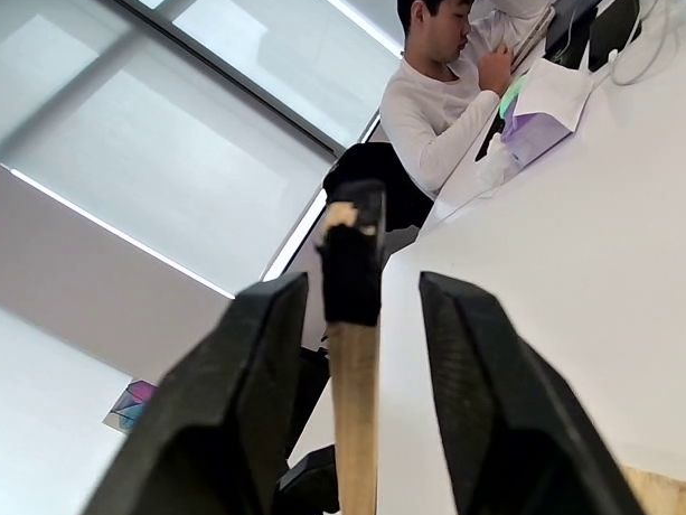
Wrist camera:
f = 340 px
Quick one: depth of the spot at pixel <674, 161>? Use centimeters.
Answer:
29.2 centimeters
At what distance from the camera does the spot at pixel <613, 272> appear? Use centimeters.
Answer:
28.0 centimeters
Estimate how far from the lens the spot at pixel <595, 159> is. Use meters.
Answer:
0.397 meters
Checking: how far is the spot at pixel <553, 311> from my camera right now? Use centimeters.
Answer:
31.2 centimeters
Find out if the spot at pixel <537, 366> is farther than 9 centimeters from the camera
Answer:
No
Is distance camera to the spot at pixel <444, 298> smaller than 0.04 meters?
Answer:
No
